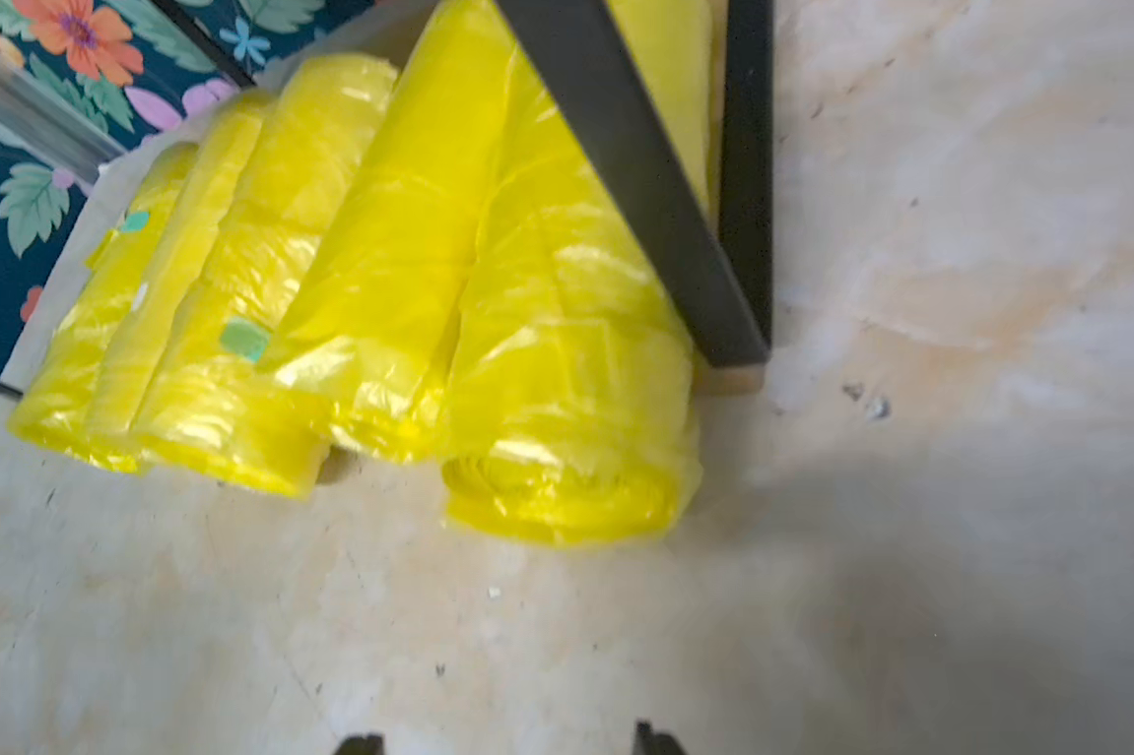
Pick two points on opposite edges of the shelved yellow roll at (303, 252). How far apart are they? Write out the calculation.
Physical size: about 13.8 cm
Opposite edges: (215, 476), (381, 60)
Size in pixels = sqrt((381 - 215)^2 + (476 - 60)^2) = 448 px
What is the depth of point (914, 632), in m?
0.123
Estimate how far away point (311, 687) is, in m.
0.196
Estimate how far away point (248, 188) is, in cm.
21.1
